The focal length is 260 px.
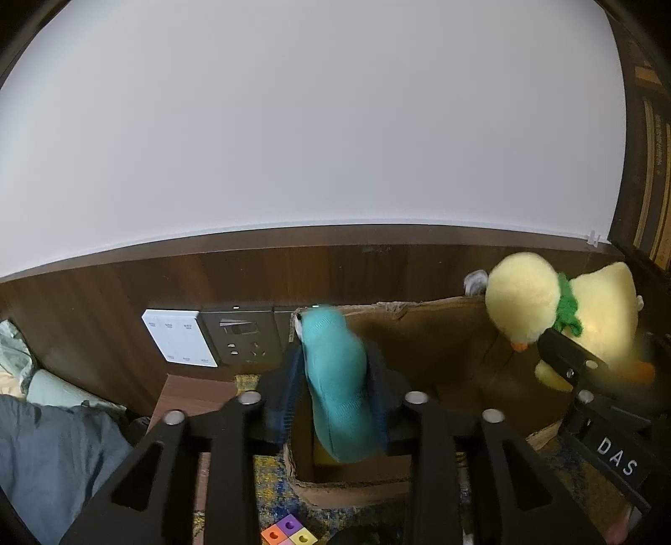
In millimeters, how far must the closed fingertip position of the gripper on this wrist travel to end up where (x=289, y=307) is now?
136

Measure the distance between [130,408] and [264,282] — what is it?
618 mm

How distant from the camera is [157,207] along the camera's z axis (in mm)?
235

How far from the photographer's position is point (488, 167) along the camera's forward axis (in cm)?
21.7

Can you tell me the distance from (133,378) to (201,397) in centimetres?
20.7

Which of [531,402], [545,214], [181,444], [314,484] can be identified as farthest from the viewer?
[545,214]

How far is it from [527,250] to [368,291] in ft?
0.605

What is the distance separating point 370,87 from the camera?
0.180 metres

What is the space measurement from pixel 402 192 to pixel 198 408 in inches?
14.81

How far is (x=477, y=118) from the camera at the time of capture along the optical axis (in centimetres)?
18.9

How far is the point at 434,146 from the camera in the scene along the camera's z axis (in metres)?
0.210

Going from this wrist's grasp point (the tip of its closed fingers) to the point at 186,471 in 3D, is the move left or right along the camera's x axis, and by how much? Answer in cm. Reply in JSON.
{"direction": "left", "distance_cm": 4.2}

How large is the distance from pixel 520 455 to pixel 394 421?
0.141ft

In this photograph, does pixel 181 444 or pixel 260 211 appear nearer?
pixel 181 444

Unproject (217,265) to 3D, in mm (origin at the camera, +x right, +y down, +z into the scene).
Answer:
(-111, -18, 232)

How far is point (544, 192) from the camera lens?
0.738ft

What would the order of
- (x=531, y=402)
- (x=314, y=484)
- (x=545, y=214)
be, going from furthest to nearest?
(x=545, y=214)
(x=531, y=402)
(x=314, y=484)

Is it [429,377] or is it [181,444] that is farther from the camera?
[429,377]

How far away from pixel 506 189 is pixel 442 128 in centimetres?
10.4

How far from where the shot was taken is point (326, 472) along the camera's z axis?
8.86 inches

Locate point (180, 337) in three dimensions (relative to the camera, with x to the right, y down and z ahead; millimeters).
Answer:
(-185, 64, 272)

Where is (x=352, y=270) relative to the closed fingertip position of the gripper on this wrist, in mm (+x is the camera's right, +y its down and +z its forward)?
(18, -48, 105)

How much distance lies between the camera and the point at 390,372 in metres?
0.094

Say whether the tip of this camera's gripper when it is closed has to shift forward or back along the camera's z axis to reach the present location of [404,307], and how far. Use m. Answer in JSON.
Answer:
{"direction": "forward", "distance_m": 0.094}

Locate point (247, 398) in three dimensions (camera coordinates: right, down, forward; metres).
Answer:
(-0.029, 0.039, 0.078)

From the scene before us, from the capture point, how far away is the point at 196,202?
9.30 inches

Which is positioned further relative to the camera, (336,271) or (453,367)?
(453,367)
